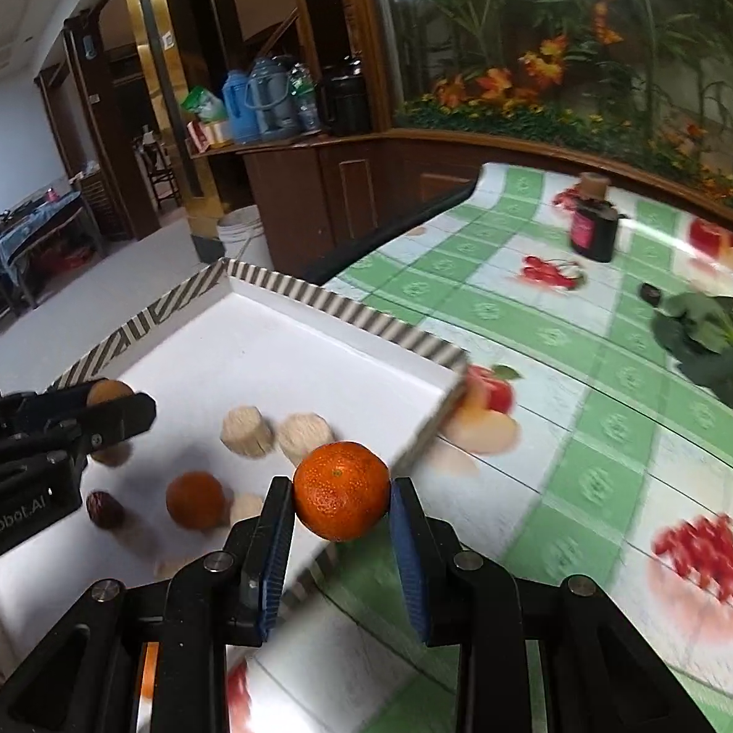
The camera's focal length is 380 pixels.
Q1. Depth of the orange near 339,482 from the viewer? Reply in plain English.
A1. 116 mm.

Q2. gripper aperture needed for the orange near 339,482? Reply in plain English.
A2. My estimate is 32 mm.

